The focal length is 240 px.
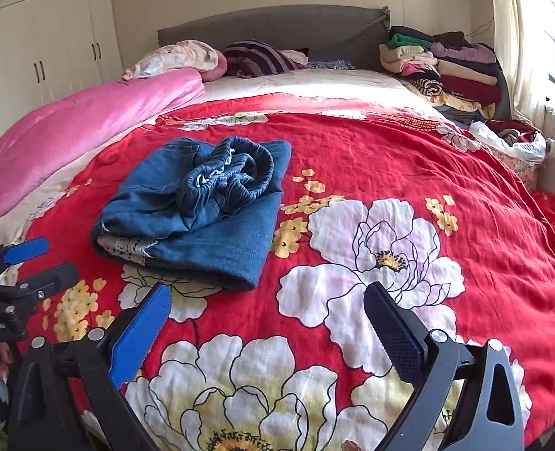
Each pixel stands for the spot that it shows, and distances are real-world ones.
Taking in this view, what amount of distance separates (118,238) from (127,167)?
24.6 cm

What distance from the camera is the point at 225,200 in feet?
0.704

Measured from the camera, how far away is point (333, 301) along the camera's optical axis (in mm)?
165

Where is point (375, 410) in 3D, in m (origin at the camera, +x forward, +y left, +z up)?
(0.104, -0.062, -0.114)

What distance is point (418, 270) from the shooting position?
0.175m

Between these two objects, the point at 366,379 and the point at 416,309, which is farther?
the point at 416,309

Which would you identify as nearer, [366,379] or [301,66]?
[366,379]

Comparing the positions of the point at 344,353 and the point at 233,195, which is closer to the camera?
the point at 344,353

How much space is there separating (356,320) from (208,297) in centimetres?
11.2

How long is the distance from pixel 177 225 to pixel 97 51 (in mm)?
2991

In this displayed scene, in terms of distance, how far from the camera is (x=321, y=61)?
1579 millimetres

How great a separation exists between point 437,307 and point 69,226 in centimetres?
43.8

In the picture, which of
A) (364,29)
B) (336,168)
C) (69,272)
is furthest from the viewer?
(364,29)

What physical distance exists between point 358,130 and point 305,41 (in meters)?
1.746

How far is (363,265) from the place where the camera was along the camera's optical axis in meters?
0.187

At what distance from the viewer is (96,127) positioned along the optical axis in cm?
54.7

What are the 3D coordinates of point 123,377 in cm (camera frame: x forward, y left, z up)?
(5.2, 4.8, -4.9)

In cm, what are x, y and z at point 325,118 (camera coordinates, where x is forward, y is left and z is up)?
(43.0, -9.6, 21.0)

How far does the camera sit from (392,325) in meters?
0.077

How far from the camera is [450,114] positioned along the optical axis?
112.6 centimetres

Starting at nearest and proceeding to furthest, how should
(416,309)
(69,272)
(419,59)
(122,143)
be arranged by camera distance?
(69,272) → (416,309) → (122,143) → (419,59)

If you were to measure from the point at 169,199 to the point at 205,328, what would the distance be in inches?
4.54

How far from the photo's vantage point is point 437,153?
310mm
